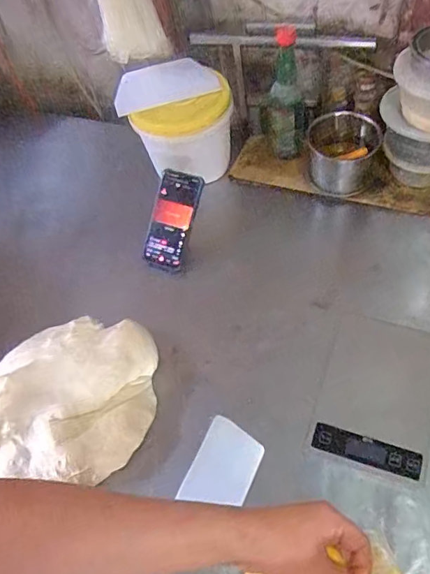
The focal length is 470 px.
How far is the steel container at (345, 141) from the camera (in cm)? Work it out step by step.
Edges: (344, 110), (344, 197)
True size ≈ 16.9 cm
Size in the image = 197 - 110 = 87 px
Depth = focal length * true size / size in the image = 470 * 16.9 / 87 = 91.3 cm
